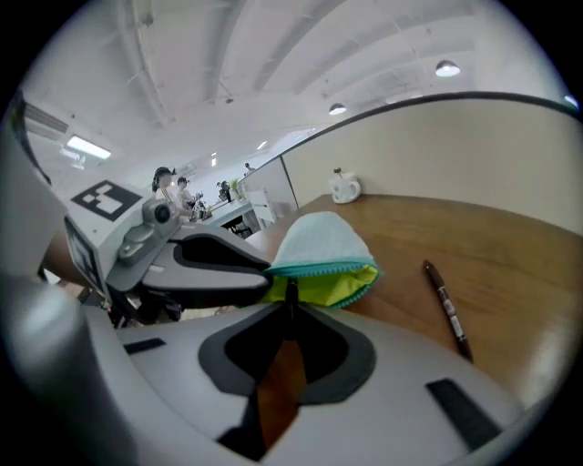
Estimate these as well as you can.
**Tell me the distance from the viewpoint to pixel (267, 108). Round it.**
3.1 m

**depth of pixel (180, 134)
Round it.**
2.5 m

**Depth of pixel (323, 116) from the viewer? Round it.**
3.8 m

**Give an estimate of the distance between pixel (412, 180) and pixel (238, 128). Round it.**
4.3 m

